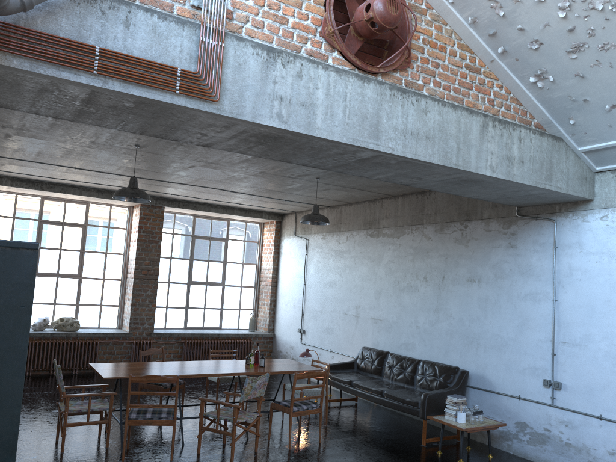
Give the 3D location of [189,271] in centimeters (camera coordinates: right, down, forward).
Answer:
(-296, 101, 1331)

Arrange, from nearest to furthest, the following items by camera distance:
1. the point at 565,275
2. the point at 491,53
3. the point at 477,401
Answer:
the point at 491,53 → the point at 565,275 → the point at 477,401

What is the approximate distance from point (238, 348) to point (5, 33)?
34.1ft

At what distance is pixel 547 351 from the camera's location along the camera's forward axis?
23.1ft

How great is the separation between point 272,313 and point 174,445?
702 cm

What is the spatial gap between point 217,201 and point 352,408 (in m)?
5.46

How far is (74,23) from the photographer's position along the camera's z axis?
362 cm

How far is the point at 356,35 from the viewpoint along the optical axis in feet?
16.9

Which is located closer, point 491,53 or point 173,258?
point 491,53

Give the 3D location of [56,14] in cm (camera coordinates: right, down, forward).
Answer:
(-168, -145, 357)

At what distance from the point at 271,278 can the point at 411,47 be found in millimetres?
9060

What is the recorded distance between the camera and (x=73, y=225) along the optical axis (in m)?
12.0

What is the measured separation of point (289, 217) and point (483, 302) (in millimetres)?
6441

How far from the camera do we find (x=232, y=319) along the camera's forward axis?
45.5 ft

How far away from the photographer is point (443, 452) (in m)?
7.22

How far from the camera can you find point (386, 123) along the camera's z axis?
501 centimetres

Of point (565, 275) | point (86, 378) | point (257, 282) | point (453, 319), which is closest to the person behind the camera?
point (565, 275)

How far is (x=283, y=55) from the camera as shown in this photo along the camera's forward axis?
176 inches

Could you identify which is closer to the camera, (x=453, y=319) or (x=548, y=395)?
(x=548, y=395)

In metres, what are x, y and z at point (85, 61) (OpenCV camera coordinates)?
(-1.52, -1.16, 3.65)

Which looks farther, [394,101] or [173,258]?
[173,258]

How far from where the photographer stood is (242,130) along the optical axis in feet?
15.0

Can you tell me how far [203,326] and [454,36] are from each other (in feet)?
32.4
